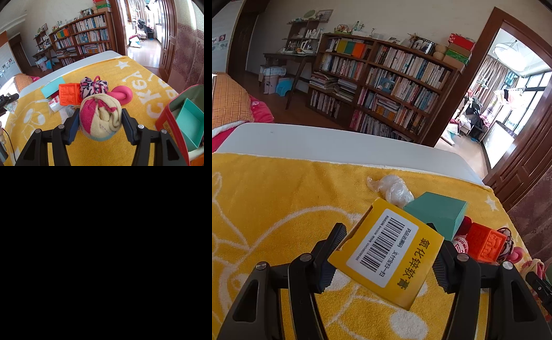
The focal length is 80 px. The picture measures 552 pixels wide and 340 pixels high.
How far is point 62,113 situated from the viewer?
0.208 meters

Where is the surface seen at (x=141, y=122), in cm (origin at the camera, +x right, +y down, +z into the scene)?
(8.0, 7.8, 14.5)

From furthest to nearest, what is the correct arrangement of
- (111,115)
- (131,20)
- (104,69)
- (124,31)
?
(131,20) > (124,31) > (104,69) > (111,115)

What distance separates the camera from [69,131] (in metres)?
0.065

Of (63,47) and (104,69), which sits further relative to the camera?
(63,47)

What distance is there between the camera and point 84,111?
0.098 metres

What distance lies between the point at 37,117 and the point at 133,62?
0.438 meters

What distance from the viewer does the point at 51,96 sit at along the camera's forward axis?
22.7 centimetres

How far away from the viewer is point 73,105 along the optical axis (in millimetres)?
171

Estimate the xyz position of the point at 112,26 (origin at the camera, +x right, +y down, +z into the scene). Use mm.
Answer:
(186, -976, 1211)

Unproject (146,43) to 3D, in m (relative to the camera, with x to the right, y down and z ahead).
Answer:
(1.890, -1.691, 2.907)

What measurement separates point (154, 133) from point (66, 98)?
0.189m

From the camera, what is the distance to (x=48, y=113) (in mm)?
215

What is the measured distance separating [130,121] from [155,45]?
370.7cm

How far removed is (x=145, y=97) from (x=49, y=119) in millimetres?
274

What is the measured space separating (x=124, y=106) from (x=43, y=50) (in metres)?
2.589

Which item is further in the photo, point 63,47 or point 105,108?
point 63,47

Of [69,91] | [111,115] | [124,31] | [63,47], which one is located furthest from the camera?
[63,47]

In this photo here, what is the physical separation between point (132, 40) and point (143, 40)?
4.019ft

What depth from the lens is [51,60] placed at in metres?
1.942

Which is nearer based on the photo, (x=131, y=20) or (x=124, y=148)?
(x=124, y=148)

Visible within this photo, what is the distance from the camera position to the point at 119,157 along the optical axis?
0.328 feet

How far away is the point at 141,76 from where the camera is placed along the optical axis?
0.262 metres
